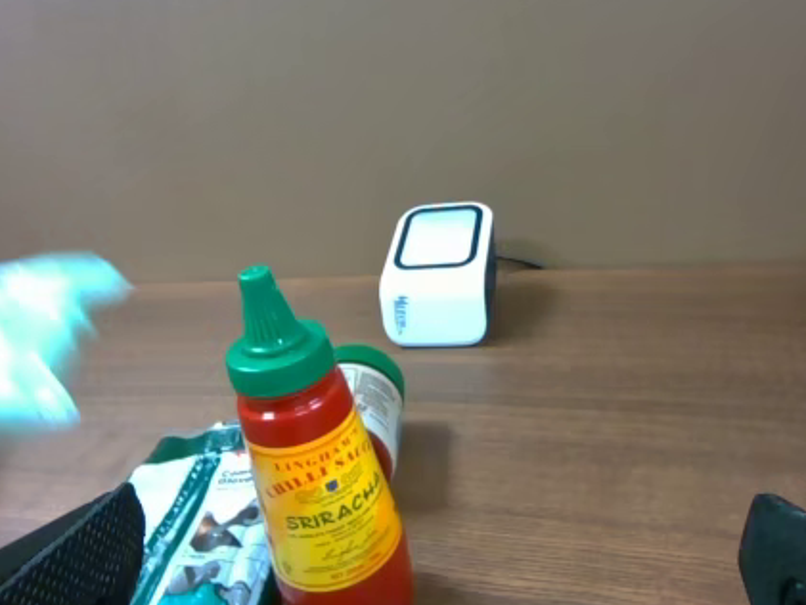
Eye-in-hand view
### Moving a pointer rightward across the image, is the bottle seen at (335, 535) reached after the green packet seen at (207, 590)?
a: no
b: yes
b

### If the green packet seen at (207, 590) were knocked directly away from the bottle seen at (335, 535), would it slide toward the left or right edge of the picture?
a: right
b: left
b

